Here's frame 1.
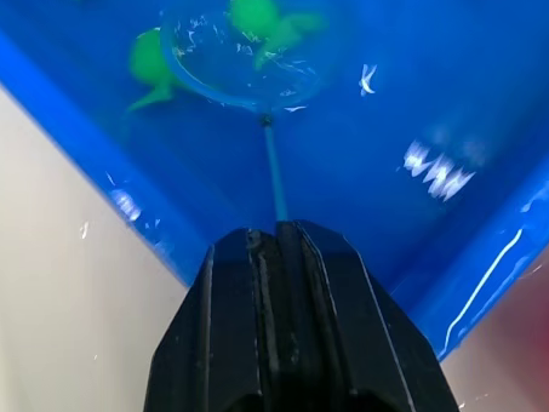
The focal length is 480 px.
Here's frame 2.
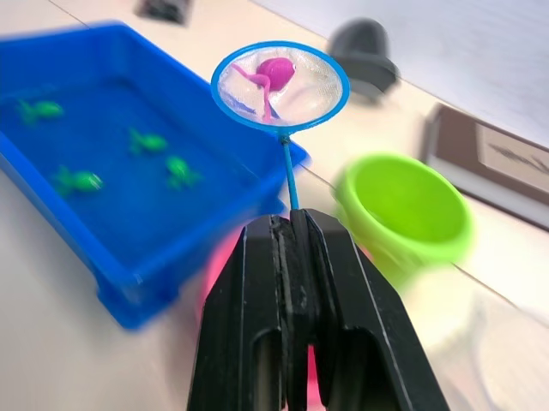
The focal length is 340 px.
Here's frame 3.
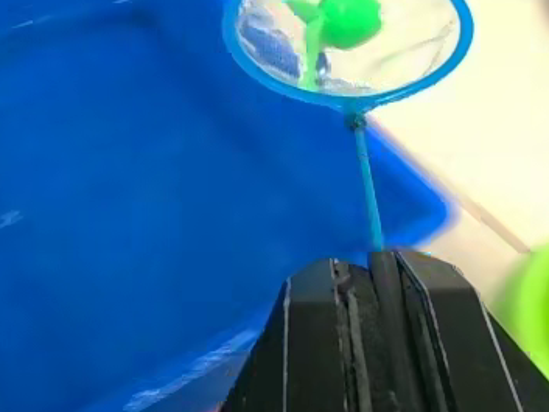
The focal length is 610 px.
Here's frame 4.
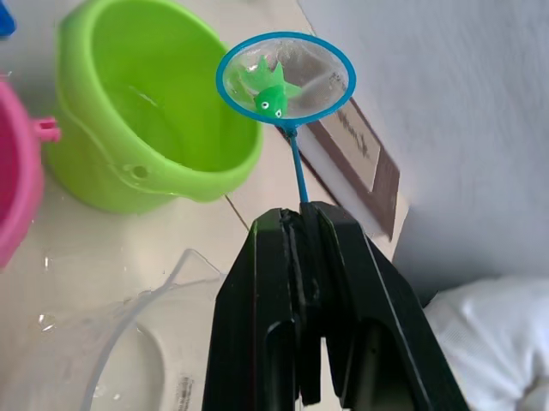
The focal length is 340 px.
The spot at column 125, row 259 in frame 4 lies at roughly 24 cm from the camera.
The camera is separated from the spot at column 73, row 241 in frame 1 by 20 cm.
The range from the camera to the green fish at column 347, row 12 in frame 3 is 19 cm.
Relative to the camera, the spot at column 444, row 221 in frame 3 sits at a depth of 24 cm.
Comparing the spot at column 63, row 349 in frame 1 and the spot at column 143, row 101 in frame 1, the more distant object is the spot at column 63, row 349 in frame 1.
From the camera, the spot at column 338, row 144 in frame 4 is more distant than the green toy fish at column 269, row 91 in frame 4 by 28 cm.
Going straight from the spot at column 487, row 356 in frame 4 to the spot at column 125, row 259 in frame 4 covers 61 cm.
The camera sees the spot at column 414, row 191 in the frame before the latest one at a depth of 25 cm.
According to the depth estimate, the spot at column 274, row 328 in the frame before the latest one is 7 cm from the camera.
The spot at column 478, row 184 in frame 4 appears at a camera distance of 64 cm.
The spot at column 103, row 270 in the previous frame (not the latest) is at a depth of 29 cm.
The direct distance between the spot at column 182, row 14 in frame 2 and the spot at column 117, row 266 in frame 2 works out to 56 cm.
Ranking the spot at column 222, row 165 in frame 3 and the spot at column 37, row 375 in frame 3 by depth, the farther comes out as the spot at column 222, row 165 in frame 3.
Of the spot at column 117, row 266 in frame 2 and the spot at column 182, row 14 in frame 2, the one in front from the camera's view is the spot at column 117, row 266 in frame 2.
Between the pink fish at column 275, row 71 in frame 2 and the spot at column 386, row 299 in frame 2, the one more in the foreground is the spot at column 386, row 299 in frame 2.
